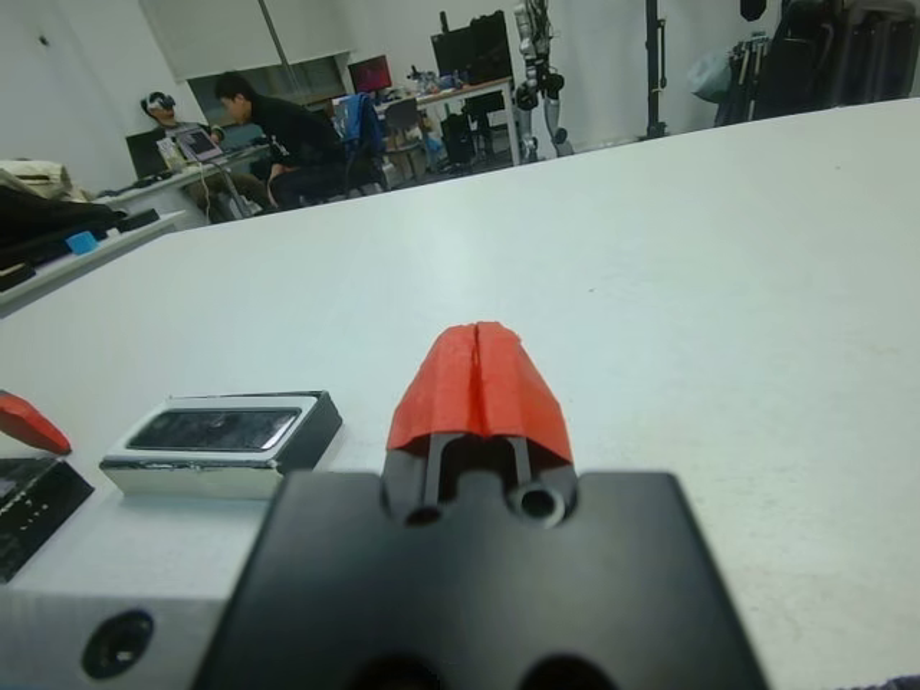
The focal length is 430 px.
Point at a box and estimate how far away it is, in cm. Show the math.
Position in the image: (219, 446)
Opposite edges: (109, 451), (329, 443)
Size in the image = sqrt((329 - 109)^2 + (451 - 443)^2) = 220 px
Actual size ≈ 10.7 cm
Distance from the camera = focal length * actual size / size in the image = 430 * 10.7 / 220 = 20.9 cm
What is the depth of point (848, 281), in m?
0.220
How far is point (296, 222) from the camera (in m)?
0.667
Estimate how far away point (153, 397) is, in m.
0.297
